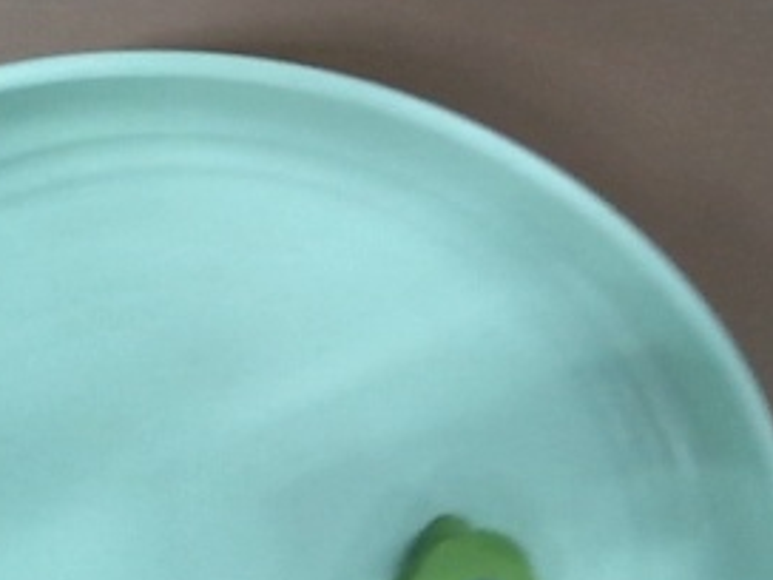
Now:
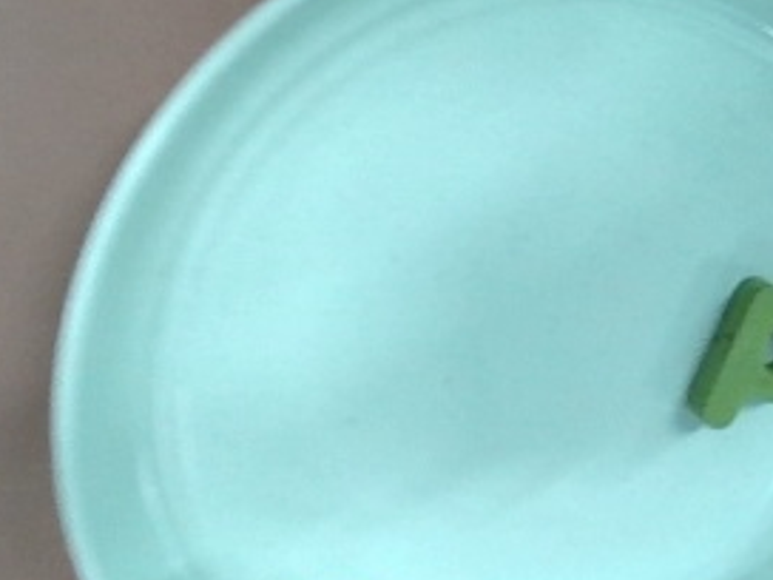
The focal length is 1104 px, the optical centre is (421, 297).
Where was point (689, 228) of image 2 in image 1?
[371, 449]
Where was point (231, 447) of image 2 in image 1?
out of view
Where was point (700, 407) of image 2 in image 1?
out of view
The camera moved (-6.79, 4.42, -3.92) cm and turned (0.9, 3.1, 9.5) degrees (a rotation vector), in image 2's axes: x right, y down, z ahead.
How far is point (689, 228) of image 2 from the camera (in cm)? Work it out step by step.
Same point in image 1: (371, 449)
Lens distortion: small
With the camera's turn undone = (371, 449) rotated by (-0.9, -3.1, -9.5) degrees = (338, 478)
Parallax in x = 338 - 689 = -351 px
Pixels from centre = 338 - 421 = -83 px
Depth = (focal length * move right - pixels from centre * move ahead) / parallax = (1104 * (-6.79) - (-83) * (-3.92)) / (-351) = (-7496.16 - 325.36) / (-351) = -7821.52 / (-351) = 22.3 cm
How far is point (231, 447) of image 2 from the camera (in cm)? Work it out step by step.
Same point in image 1: out of view, so can't triangulate
Depth: about 21.8 cm
